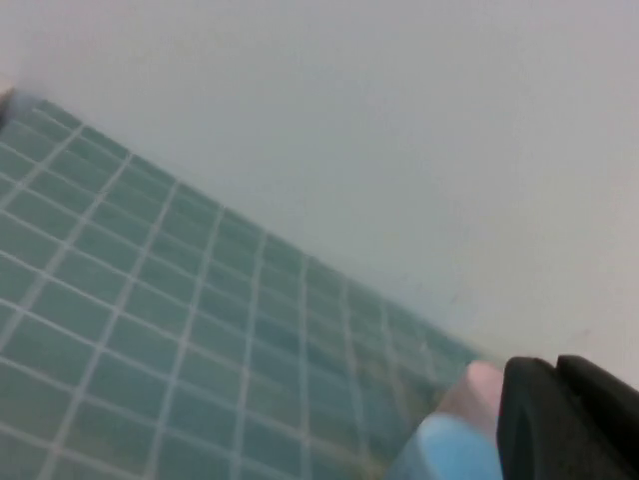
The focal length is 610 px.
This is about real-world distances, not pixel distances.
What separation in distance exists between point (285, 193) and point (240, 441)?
0.953 ft

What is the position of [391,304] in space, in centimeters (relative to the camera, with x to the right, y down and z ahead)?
(7.2, 5.9, 62.3)

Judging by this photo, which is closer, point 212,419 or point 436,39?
point 212,419

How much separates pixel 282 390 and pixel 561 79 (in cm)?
36.0

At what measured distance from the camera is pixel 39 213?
1.354 ft

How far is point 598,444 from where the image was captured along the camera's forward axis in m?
0.08

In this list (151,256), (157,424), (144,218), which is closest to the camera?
(157,424)

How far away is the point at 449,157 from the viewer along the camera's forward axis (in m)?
0.57

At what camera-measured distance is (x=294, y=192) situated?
23.45 inches

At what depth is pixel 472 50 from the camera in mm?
524

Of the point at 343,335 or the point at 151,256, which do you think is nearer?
the point at 151,256

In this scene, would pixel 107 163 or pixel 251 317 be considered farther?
pixel 107 163

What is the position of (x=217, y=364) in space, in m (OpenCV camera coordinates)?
(-0.069, 0.077, 0.398)

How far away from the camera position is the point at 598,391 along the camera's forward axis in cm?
9.8

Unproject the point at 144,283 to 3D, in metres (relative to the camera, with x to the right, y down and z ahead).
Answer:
(-0.122, 0.025, 0.420)

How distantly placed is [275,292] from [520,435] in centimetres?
41.1

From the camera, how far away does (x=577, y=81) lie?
1.756ft

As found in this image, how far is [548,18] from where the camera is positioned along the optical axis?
0.51 metres

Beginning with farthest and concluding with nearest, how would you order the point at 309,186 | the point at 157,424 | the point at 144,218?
1. the point at 309,186
2. the point at 144,218
3. the point at 157,424

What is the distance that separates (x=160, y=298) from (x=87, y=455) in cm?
13.6

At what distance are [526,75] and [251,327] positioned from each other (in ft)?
1.06

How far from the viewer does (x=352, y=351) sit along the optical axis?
0.51 m

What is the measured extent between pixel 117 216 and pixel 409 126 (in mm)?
269
